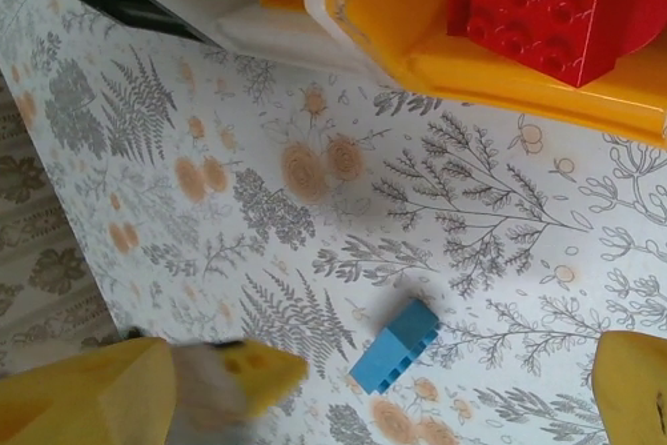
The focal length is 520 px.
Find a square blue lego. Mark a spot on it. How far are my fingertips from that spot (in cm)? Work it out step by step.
Where the fingertips would meet: at (384, 358), depth ≈ 9.3 cm
Square blue lego: at (414, 328), depth ≈ 29.8 cm
Ahead = object depth - fingertip depth = 29.8 - 9.3 = 20.5 cm
Right of the fingertips ≈ 2.0 cm
Down from the fingertips ≈ 6.1 cm
Total distance = √(ahead² + right² + down²) = √(20.5² + 2.0² + 6.1²) = 21.5 cm
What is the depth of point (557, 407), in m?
0.275
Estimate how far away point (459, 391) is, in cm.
31.8
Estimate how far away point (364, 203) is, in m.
0.314
